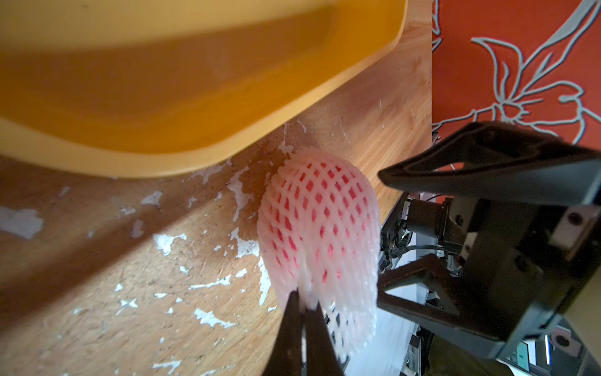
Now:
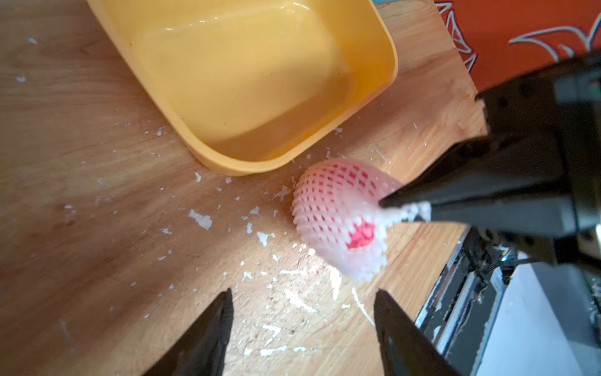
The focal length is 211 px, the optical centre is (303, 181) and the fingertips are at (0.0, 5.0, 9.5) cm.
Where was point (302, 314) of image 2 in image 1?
[216, 333]
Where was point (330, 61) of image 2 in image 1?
out of view
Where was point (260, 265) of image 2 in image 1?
[155, 285]
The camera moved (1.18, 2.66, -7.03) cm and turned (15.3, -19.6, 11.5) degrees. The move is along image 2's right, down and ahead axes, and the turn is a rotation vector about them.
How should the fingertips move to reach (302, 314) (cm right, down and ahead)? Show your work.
Match in image 1: (216, 333)
Lens distortion: small
Without the rotation = (216, 333) rotated by (-15.3, 19.6, -11.5) degrees = (324, 438)
Disparity in y = 438 − 314 = 124 px
Pixels from centre = 438 − 181 = 257 px
Depth = (focal length × move down − pixels from centre × move ahead) ÷ disparity = (211 × 2.66 − 257 × (-7.03)) ÷ 124 = (561.26 − (-1806.71)) ÷ 124 = 2367.97 ÷ 124 = 19.1 cm
Right of the camera ≈ -0.2 cm
Down from the camera ≈ 11.3 cm
From the fingertips = (right, down, depth) − fingertips = (-0.2, 11.3, 19.1) − (0.0, 5.0, 9.5) = (-0.2, 6.3, 9.6) cm
Is that point where the fingertips would close? no
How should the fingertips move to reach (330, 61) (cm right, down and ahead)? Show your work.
Match in image 1: out of view, so can't triangulate
Depth ≈ 27.3 cm
Right of the camera ≈ 3.4 cm
Down from the camera ≈ -14.6 cm
From the fingertips = (right, down, depth) − fingertips = (3.4, -14.6, 27.3) − (0.0, 5.0, 9.5) = (3.4, -19.6, 17.8) cm
Is that point where the fingertips would close? no
